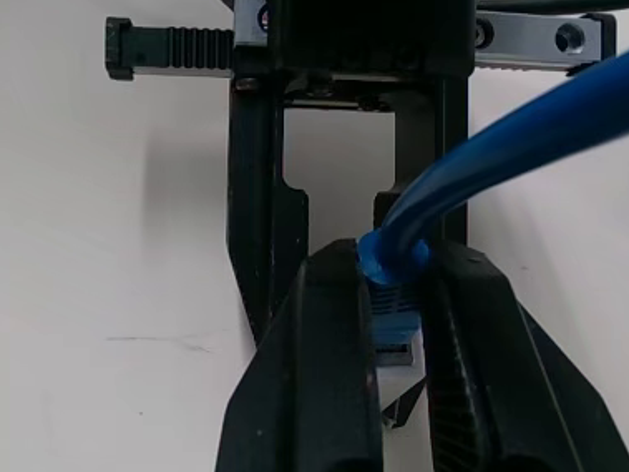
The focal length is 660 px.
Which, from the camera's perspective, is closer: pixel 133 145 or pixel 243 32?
pixel 243 32

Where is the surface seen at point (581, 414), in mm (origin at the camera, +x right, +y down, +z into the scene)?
(26, 18, 65)

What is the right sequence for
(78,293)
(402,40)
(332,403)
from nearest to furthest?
(332,403), (402,40), (78,293)

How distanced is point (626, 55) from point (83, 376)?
0.404 ft

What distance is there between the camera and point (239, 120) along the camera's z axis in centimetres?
12.2

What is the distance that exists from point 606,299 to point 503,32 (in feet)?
0.289

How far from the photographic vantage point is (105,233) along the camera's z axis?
0.522 feet

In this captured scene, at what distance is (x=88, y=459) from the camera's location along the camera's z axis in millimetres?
130

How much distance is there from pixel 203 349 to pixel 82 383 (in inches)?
1.02

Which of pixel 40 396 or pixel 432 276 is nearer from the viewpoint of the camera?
pixel 432 276

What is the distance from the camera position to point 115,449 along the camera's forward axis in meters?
0.132

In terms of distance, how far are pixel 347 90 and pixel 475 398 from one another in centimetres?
7.6

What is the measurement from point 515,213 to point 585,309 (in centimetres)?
3.4

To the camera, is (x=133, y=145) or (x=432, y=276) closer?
(x=432, y=276)

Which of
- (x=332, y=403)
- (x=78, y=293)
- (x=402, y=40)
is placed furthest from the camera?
(x=78, y=293)

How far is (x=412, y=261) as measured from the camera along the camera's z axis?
0.272ft

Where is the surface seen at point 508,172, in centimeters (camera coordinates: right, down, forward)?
(1.8, -0.6, 6.0)

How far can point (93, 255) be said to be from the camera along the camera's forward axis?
155 millimetres

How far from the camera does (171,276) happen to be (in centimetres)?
15.5

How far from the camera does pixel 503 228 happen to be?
0.188 m

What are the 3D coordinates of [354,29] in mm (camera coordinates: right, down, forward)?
(7, -36, 111)

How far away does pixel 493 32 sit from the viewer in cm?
12.7
